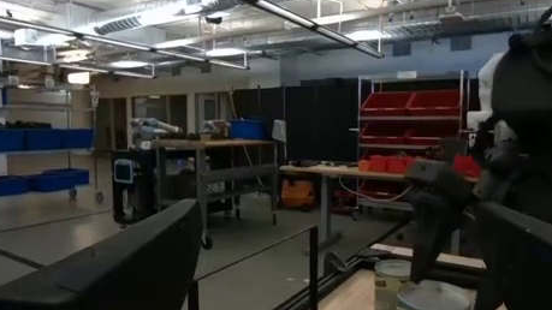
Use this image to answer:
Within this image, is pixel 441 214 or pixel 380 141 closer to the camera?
pixel 441 214

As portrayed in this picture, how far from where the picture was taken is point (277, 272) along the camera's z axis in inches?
113.24

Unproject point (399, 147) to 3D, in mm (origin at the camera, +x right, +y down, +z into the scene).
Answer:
(1171, -74, 3582)

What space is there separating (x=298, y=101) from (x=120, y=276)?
420.0cm

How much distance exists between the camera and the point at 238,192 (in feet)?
12.404

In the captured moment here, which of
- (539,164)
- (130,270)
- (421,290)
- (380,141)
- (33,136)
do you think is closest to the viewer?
(130,270)

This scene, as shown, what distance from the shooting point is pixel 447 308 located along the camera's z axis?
34.2 cm

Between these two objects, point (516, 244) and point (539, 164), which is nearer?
point (516, 244)

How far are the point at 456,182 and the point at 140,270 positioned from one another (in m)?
0.288

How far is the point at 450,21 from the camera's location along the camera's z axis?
14.903ft

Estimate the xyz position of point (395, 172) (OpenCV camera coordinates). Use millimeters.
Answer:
(989, 144, 3150)

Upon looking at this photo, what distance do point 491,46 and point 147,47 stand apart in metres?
4.423

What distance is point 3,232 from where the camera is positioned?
12.850 feet

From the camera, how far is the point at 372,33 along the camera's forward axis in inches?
195.08

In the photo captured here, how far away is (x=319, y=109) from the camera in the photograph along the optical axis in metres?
4.090

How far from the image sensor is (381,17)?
4.819 metres

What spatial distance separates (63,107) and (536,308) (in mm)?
5764

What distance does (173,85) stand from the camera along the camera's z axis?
5367mm

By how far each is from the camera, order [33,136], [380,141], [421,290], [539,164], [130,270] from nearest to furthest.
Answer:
1. [130,270]
2. [539,164]
3. [421,290]
4. [380,141]
5. [33,136]

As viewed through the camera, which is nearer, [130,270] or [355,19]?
[130,270]

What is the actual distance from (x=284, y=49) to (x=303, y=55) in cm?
27.4

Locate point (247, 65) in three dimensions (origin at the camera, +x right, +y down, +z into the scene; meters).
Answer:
(-0.378, -1.212, 5.325)

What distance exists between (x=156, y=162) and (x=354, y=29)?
9.858ft
